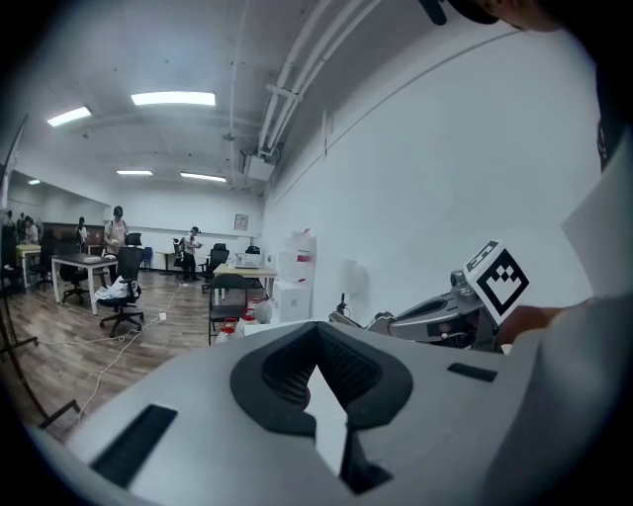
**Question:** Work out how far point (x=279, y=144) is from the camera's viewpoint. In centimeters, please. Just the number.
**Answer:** 277.7

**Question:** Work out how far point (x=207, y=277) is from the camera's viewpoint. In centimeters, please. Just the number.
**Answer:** 297.5

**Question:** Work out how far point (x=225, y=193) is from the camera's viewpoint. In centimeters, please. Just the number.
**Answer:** 453.7

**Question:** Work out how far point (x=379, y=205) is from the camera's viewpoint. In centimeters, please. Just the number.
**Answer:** 74.2

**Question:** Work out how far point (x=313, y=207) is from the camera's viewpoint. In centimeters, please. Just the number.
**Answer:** 146.2

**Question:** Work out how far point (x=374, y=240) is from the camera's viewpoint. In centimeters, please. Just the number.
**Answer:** 76.0

